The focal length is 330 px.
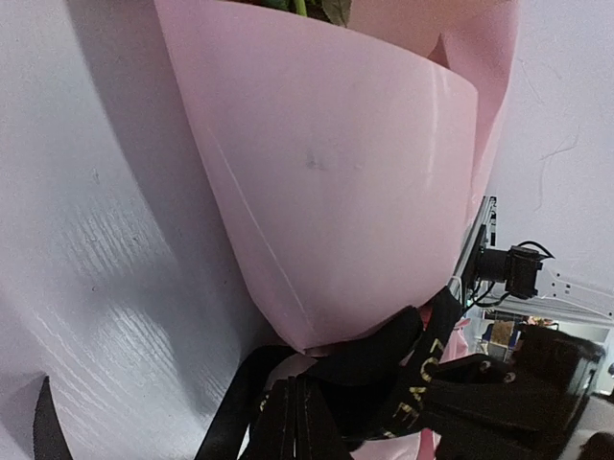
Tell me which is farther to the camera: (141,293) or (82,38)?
(141,293)

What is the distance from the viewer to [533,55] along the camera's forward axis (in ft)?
1.48

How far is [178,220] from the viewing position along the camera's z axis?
0.421 ft

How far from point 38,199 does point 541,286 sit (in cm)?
63.7

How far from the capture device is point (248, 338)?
16.5 centimetres

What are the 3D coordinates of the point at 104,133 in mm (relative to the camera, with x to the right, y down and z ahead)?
(-70, -32, 100)

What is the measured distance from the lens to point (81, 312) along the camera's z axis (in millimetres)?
98

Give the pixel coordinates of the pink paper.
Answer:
(326, 183)

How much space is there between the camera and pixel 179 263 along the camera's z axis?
0.13 meters

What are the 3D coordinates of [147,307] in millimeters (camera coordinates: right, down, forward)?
(-61, 34, 120)

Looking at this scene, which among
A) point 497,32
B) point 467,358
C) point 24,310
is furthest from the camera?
point 467,358

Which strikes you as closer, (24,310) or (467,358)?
(24,310)

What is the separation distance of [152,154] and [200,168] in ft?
0.08

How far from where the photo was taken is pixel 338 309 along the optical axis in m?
0.11

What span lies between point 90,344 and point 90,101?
9.0 centimetres

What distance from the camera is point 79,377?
0.10 m

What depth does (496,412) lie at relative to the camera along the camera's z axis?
0.10 metres
